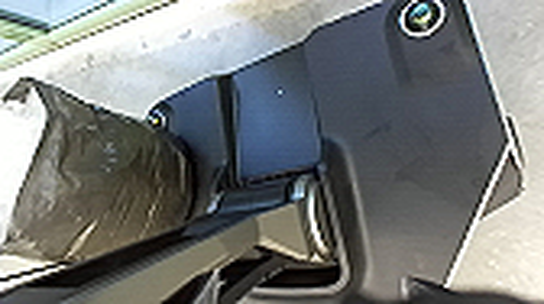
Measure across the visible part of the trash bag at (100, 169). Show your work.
Real size ≈ 23.9 cm
Edges: (30, 169), (189, 169)
Apparent size = 189 - 30 = 159 px
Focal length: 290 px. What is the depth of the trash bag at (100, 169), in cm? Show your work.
Distance from the camera = focal length × real size / apparent size = 290 × 23.9 / 159 = 43.6 cm
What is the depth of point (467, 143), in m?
0.38
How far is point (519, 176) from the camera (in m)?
0.38
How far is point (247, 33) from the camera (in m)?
0.84
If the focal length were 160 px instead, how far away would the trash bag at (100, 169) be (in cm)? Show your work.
Distance from the camera = focal length × real size / apparent size = 160 × 23.9 / 159 = 24.1 cm
